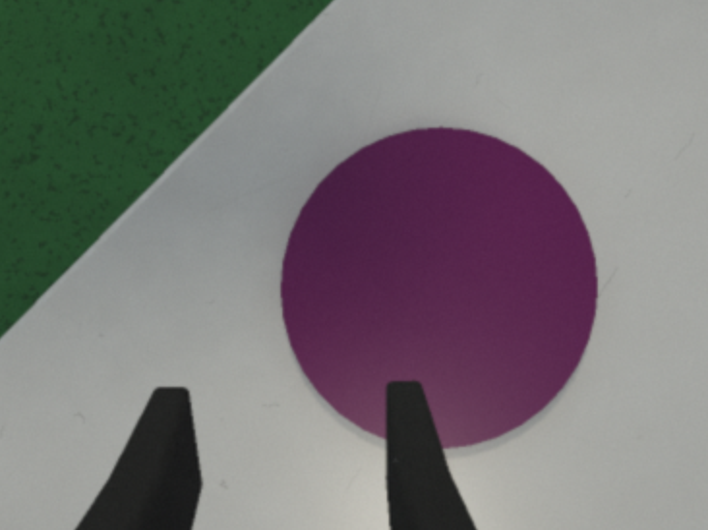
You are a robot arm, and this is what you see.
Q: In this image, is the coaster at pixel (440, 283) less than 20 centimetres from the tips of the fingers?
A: yes
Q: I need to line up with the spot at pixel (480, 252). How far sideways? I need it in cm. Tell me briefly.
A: 5.0 centimetres right, more or less.
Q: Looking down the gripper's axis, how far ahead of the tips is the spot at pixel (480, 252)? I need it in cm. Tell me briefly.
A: Roughly 9.3 centimetres ahead of the tips.
